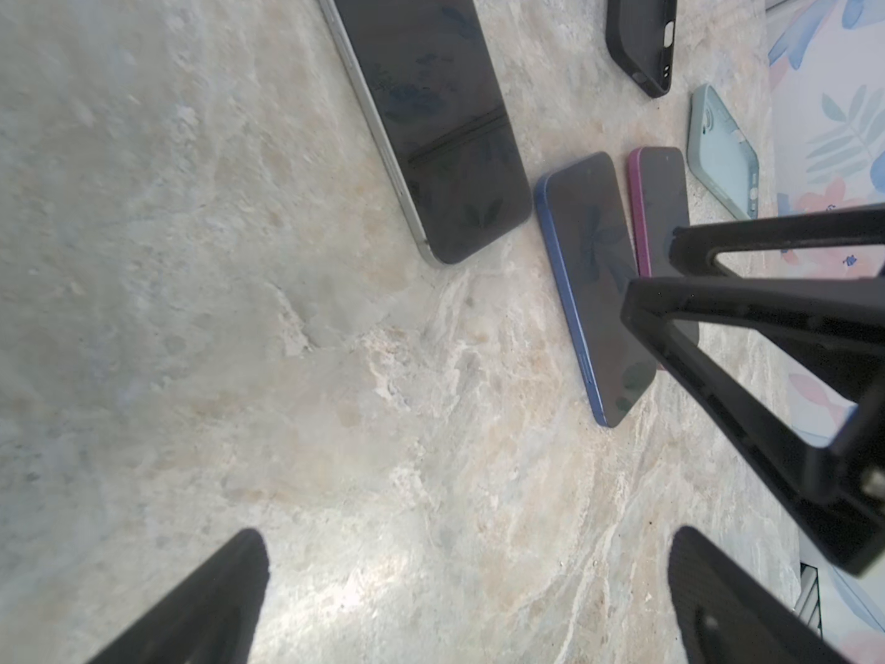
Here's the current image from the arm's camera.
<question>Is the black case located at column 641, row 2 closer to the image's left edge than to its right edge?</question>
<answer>No.</answer>
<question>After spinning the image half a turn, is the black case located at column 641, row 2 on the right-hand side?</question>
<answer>No.</answer>
